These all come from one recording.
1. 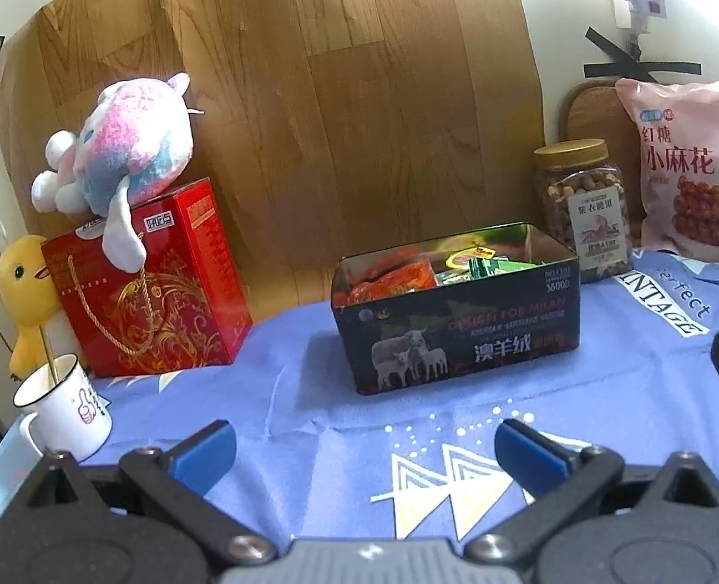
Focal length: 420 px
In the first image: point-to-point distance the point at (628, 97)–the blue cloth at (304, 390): 51.5 centimetres.
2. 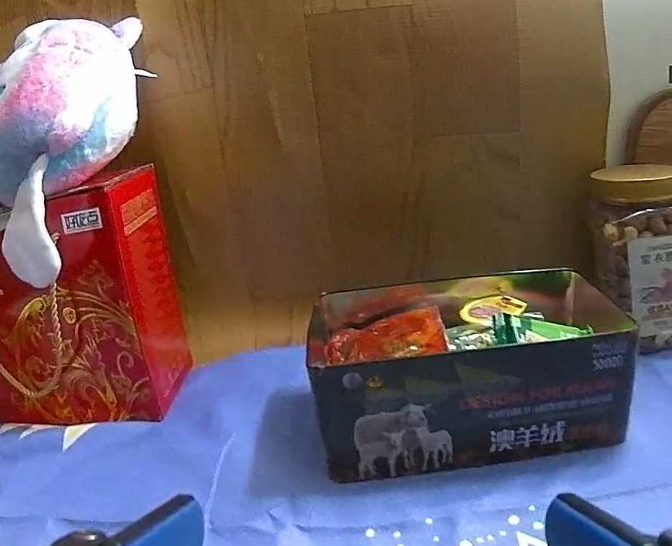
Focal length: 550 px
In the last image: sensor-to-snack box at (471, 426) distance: 30.8 centimetres.
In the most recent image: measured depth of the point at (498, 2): 41.4 centimetres.
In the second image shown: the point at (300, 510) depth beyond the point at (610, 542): 20.4 centimetres.
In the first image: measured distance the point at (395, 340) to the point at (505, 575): 27.1 centimetres.
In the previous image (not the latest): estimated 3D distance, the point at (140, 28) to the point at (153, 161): 22.0 centimetres.
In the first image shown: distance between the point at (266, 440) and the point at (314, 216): 28.8 centimetres.
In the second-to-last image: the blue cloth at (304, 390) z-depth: 35.3 centimetres.
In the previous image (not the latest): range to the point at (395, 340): 31.7 centimetres.
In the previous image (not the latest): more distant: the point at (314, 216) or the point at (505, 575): The point at (314, 216).
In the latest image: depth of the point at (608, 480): 28.2 centimetres.
